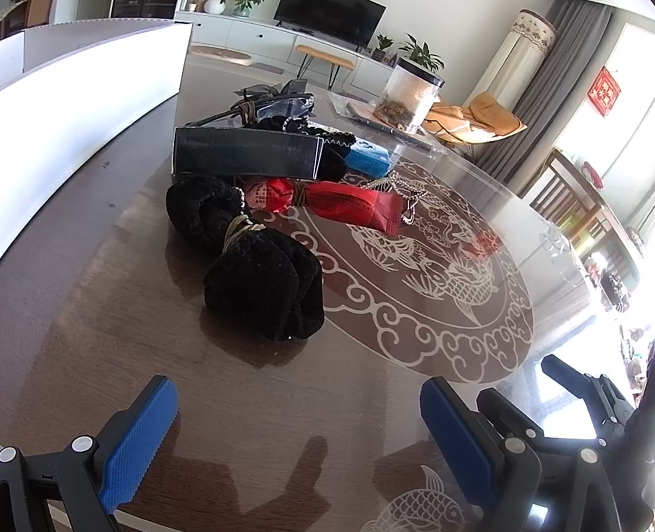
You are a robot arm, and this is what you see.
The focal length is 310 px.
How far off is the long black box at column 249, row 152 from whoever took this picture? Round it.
Its depth is about 19 centimetres.

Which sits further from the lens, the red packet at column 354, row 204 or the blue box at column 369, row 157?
I think the blue box.

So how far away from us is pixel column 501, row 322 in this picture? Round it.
27 centimetres, roughly.

